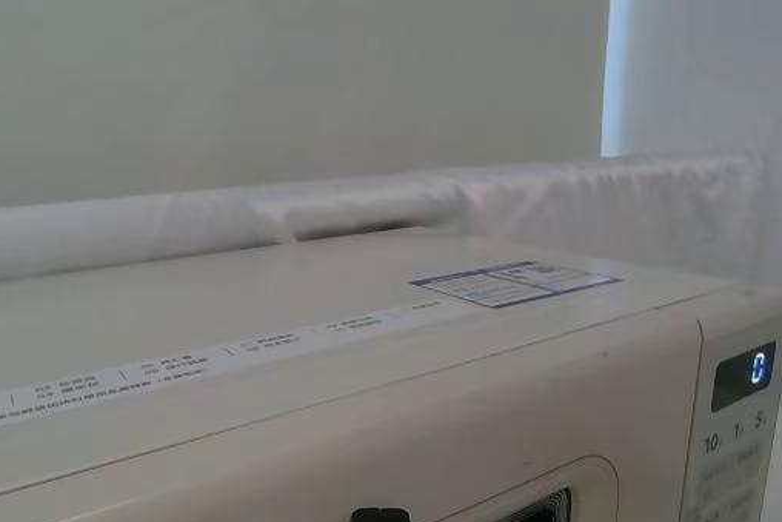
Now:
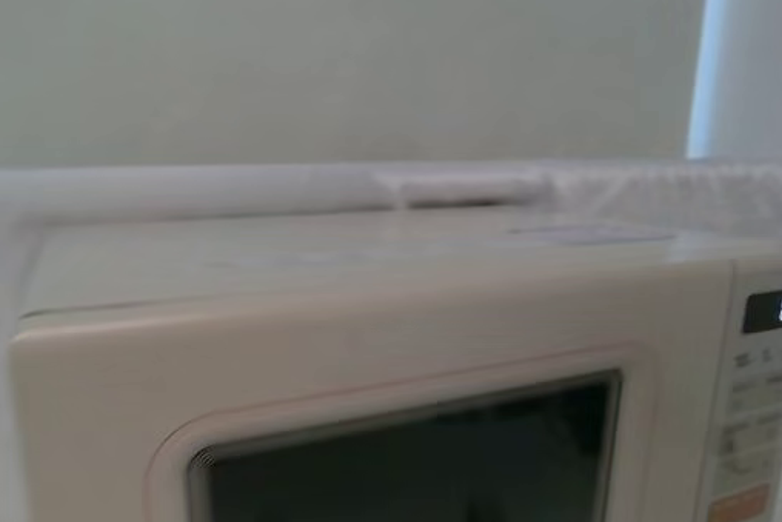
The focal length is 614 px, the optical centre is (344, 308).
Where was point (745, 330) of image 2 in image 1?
[715, 406]
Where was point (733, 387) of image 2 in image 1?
[703, 476]
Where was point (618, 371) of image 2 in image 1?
[569, 490]
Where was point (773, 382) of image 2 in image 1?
[745, 458]
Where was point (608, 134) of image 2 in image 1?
[521, 132]
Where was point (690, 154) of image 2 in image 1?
[605, 149]
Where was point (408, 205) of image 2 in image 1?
[296, 238]
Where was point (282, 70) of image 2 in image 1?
[132, 75]
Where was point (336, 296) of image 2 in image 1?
[107, 505]
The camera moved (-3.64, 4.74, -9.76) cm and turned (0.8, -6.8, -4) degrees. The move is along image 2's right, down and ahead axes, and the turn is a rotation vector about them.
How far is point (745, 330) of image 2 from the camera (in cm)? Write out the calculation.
Same point in image 1: (715, 406)
Lens distortion: small
With the camera's turn undone = (715, 406) rotated by (-0.8, 6.8, 4) degrees = (815, 454)
Disparity in y = 454 - 330 = 124 px
Pixels from centre = 454 - 308 = 146 px
Depth = (focal length * move down - pixels from centre * move ahead) / disparity = (614 * 4.74 - 146 * (-9.76)) / 124 = (2910.36 - (-1424.96)) / 124 = 4335.32 / 124 = 35.0 cm
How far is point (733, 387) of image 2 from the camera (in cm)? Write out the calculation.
Same point in image 1: (703, 476)
Lens distortion: small
With the camera's turn undone = (703, 476) rotated by (-0.8, 6.8, 4) degrees = (796, 529)
Disparity in y = 529 - 387 = 142 px
Pixels from centre = 529 - 308 = 221 px
Depth = (focal length * move down - pixels from centre * move ahead) / disparity = (614 * 4.74 - 221 * (-9.76)) / 142 = (2910.36 - (-2156.96)) / 142 = 5067.32 / 142 = 35.7 cm
